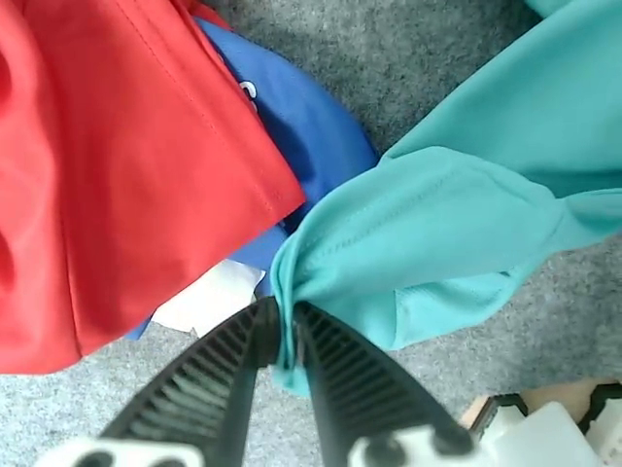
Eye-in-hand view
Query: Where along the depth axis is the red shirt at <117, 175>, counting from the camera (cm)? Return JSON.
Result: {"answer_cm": 15.2}
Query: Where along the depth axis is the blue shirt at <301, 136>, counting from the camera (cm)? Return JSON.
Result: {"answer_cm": 18.0}
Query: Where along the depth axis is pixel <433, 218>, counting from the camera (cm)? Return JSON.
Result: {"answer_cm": 14.9}
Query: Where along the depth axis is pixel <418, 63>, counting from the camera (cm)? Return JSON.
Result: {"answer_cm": 20.5}
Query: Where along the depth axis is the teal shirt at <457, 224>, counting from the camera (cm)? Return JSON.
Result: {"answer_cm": 15.1}
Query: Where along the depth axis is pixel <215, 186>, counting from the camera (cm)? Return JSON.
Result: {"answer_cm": 16.4}
